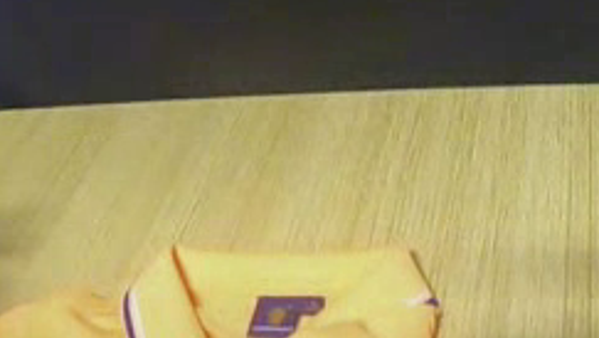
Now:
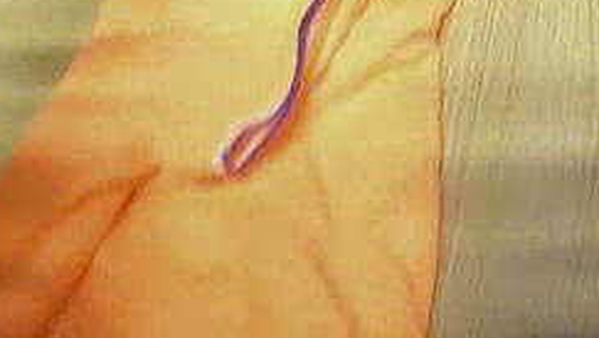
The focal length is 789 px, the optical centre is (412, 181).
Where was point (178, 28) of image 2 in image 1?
out of view
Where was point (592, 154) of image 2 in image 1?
out of view
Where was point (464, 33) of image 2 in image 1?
out of view
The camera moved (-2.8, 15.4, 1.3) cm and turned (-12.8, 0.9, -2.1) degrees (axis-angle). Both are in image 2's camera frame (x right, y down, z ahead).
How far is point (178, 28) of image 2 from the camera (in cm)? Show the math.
Same point in image 1: out of view, so can't triangulate
Estimated depth: about 37.1 cm
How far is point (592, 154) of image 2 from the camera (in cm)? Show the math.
Same point in image 1: out of view, so can't triangulate
Estimated depth: about 30.5 cm
